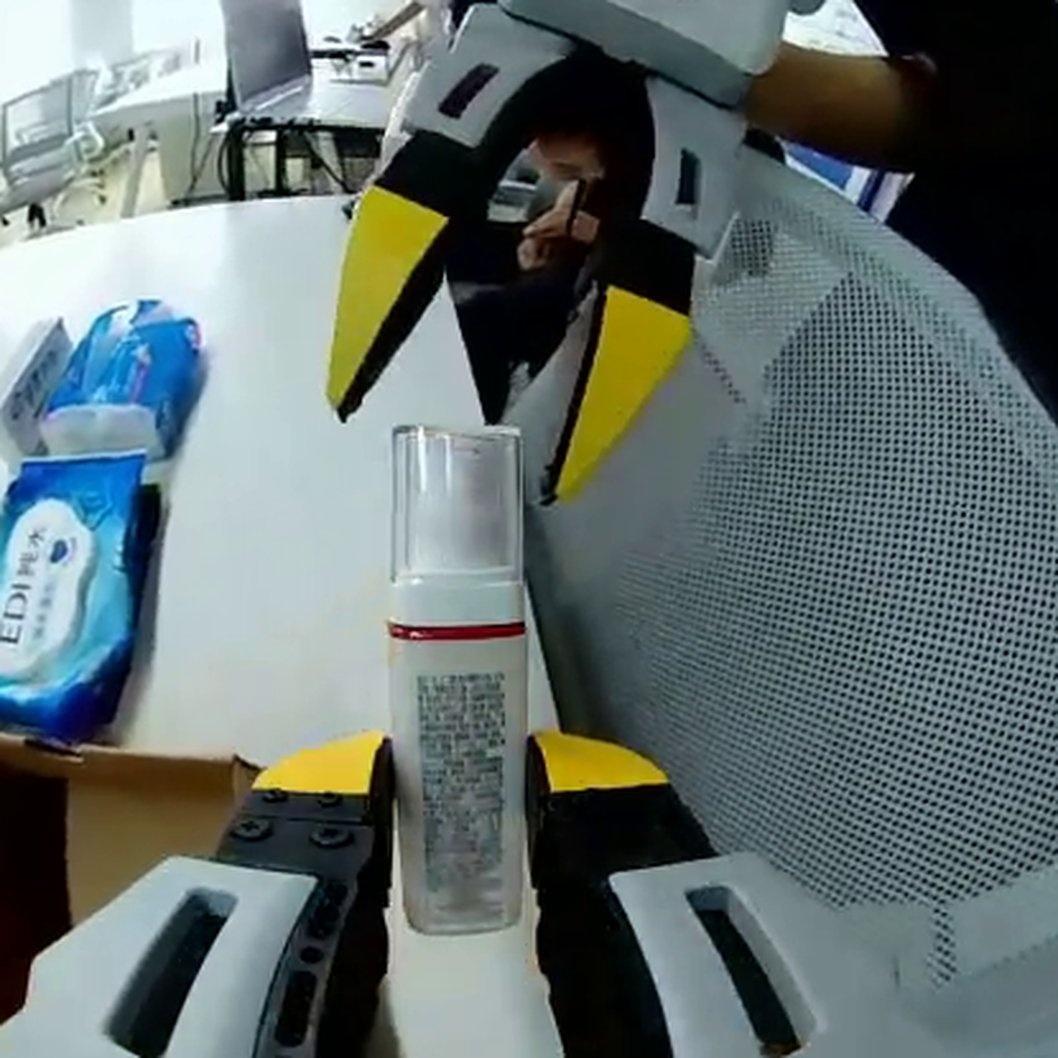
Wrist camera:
Q: If a tape measure were stretched from the bottle at column 457, row 643 to the blue wipes pack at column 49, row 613, which way would it unroll in the image, left or right? Return JSON.
A: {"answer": "left"}
Q: Would the camera flash's light be stronger by the time it reached the blue wipes pack than at the bottle at column 457, row 643? Return JSON.
A: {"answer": "no"}
Q: Someone sees this photo reflected in a mirror. Which half, left or right, should they look at to find the blue wipes pack? Return JSON.
A: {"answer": "right"}
Q: Suppose a lens blur is added that grows stronger with distance from the camera. Which of the blue wipes pack or the bottle at column 457, row 643 would be less blurred? Return JSON.
A: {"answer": "the bottle"}
